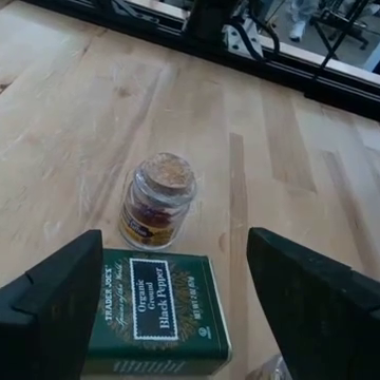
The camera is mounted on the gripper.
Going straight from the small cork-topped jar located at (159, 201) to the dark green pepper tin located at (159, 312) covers 61 mm.
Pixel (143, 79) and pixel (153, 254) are 257 mm apart.
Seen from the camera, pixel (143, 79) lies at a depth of 384 mm.
